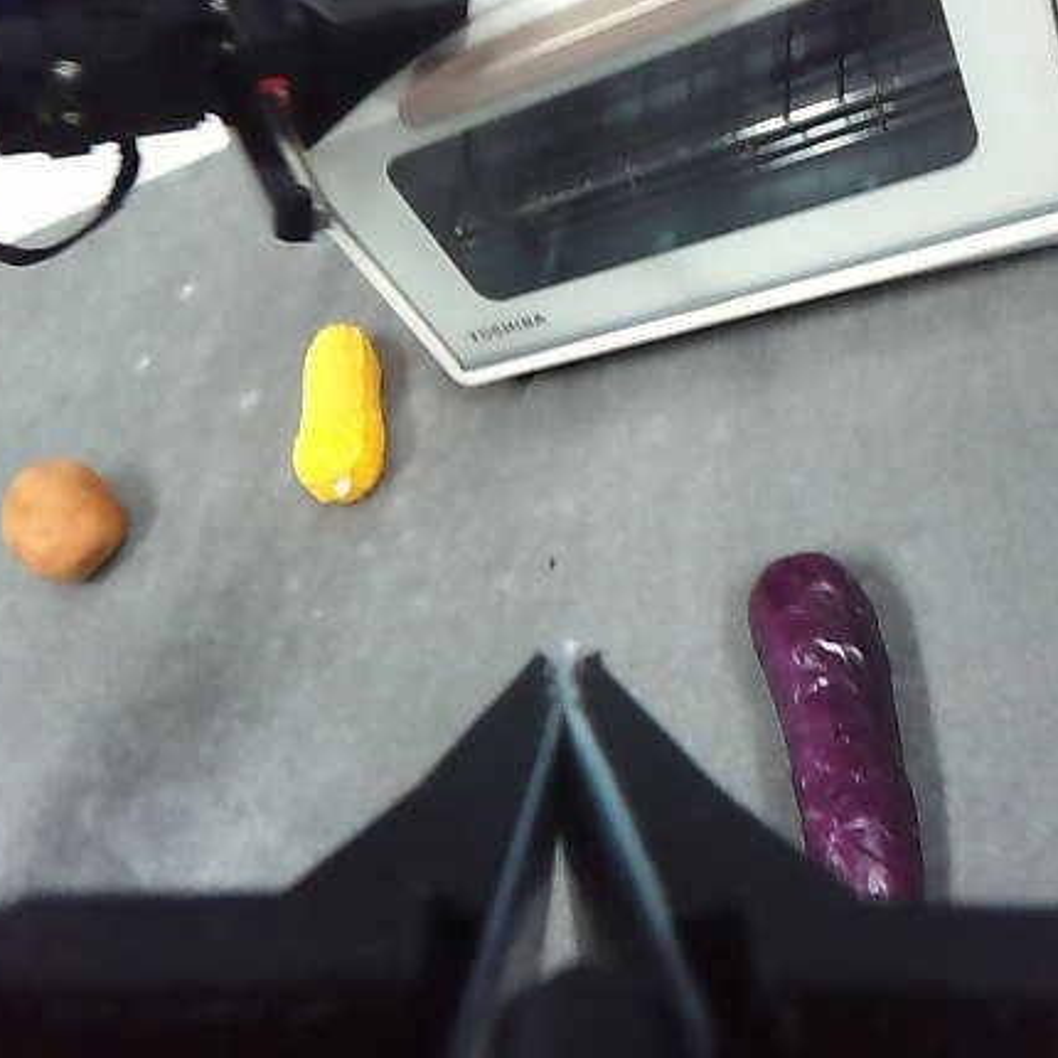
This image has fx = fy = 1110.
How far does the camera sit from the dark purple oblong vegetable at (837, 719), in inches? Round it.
~13in.
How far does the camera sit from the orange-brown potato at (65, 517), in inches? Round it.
~24in.
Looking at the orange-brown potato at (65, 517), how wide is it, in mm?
~73mm.
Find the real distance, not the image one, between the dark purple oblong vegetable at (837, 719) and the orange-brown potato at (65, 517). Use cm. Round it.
~46cm.
